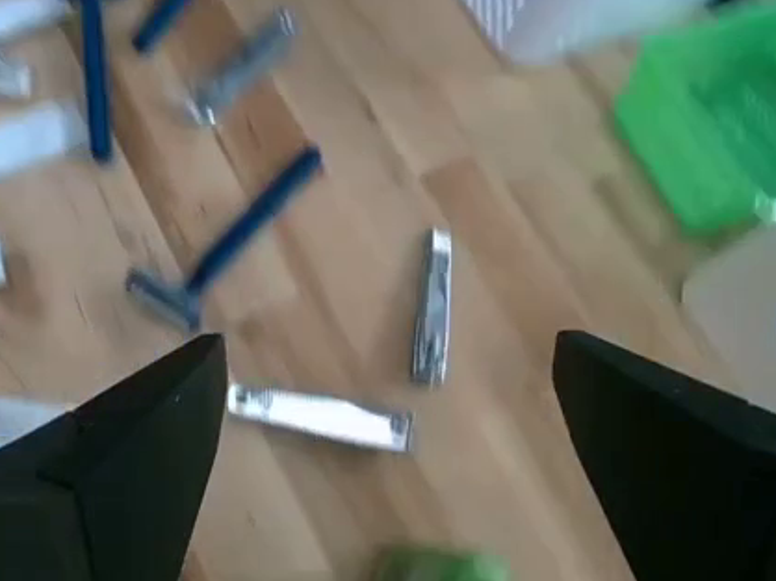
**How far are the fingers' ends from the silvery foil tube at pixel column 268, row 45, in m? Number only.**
0.257

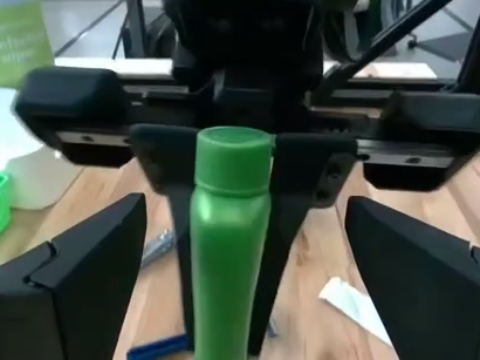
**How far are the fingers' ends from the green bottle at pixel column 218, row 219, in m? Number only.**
0.020

